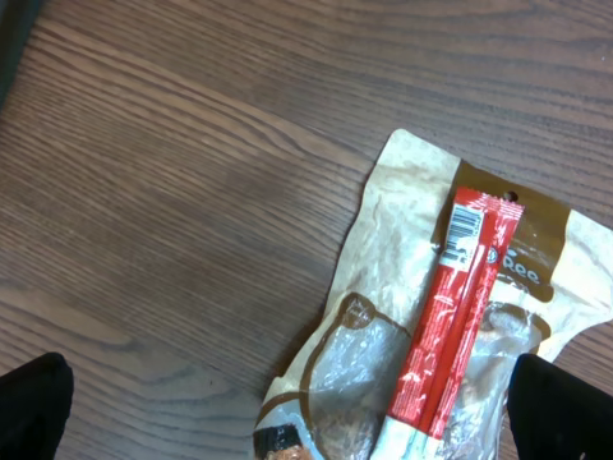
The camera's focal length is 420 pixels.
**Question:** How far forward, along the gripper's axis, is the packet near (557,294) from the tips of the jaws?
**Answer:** 0.113 m

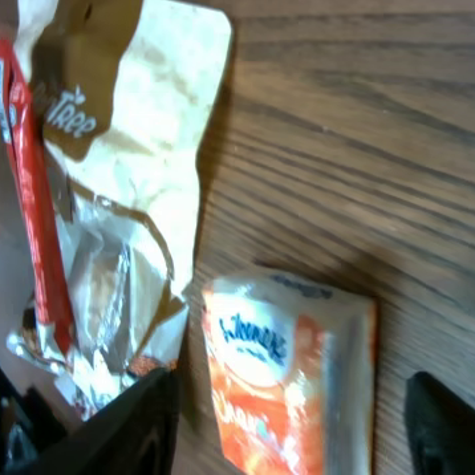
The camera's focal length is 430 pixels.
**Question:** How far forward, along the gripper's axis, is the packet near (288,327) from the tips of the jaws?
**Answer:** 0.024 m

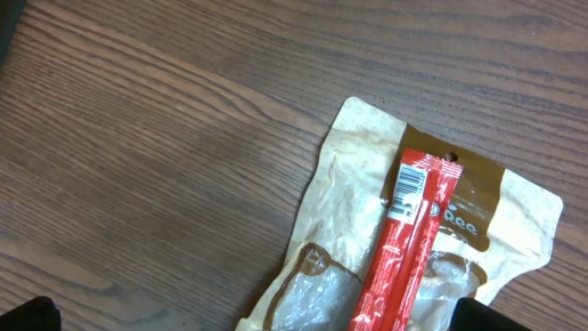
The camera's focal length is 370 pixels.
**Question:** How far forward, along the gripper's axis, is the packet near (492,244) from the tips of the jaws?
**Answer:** 0.116 m

